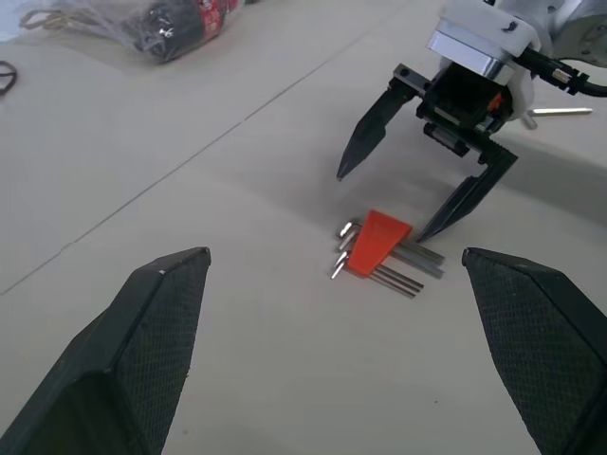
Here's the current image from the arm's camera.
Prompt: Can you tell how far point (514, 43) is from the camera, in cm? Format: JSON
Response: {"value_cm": 18.0}

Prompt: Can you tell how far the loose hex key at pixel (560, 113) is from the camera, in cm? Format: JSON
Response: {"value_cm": 34.6}

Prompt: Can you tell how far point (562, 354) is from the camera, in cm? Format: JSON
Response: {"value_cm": 6.5}

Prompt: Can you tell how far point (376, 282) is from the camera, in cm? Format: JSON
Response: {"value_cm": 22.2}

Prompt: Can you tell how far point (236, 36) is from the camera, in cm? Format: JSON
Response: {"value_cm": 48.8}

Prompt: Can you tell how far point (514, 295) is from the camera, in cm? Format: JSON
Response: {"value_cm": 8.0}

